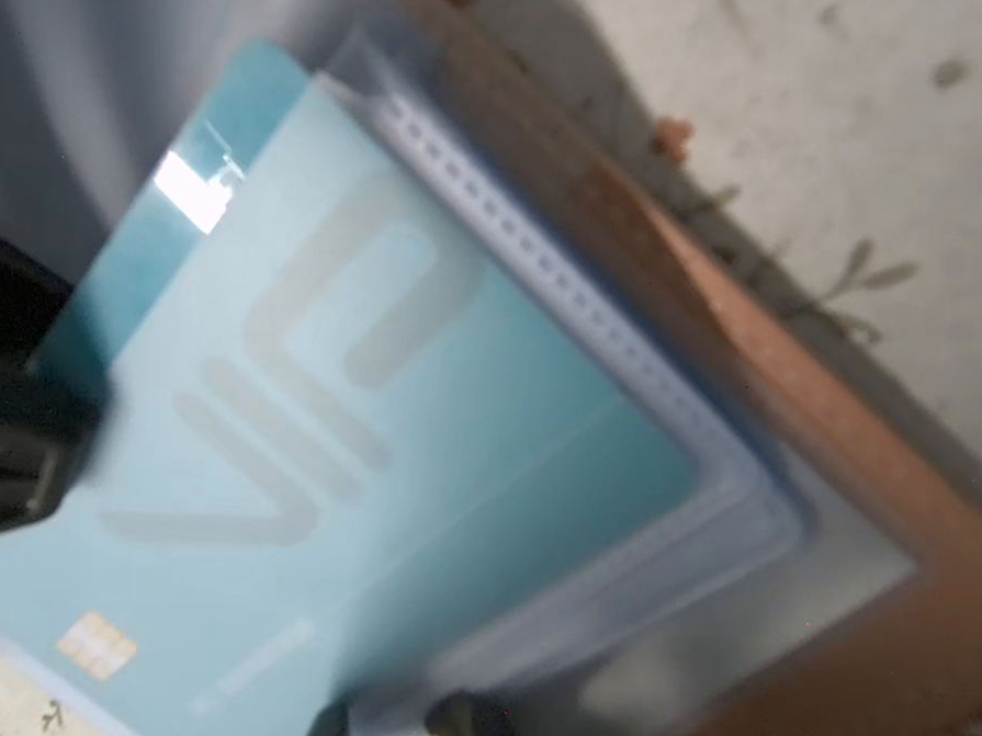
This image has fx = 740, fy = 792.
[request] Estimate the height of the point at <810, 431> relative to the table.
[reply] 0.0 inches.
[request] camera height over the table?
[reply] 2.9 inches.
